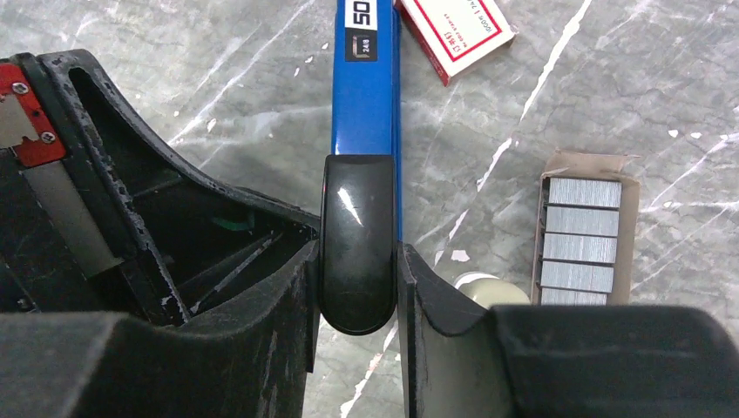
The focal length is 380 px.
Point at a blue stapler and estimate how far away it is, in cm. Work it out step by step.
Position in the image: (360, 209)
Opposite edges: (325, 166), (400, 168)
Apparent span = √((400 − 325)² + (168 − 166)²) = 75 px
Physical span ≈ 2.7 cm
Depth = focal length × physical span ÷ apparent span = 380 × 2.7 ÷ 75 = 13.7 cm
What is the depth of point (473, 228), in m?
0.19
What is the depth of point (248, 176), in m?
0.20
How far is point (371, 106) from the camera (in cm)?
14.4
